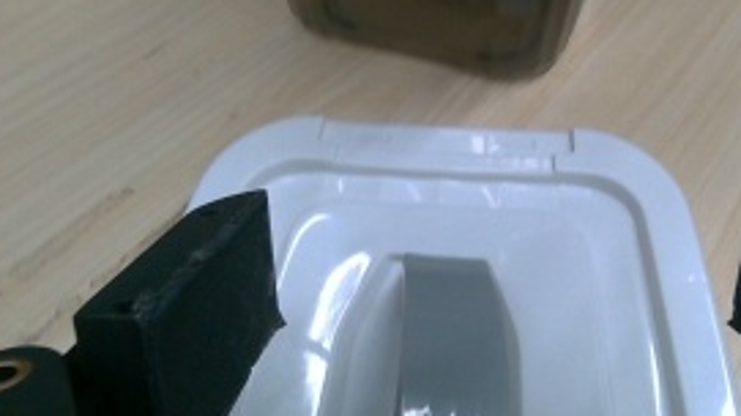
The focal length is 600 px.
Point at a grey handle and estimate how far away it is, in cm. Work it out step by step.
Pixel: (455, 381)
Edges: (397, 383), (518, 383)
Span in the image = 518 - 397 = 121 px
Actual span: about 2.7 cm
Distance from the camera = focal length * actual span / span in the image = 600 * 2.7 / 121 = 13.4 cm
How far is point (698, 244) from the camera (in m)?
0.192
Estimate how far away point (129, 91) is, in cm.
24.6
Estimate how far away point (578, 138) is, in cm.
21.8
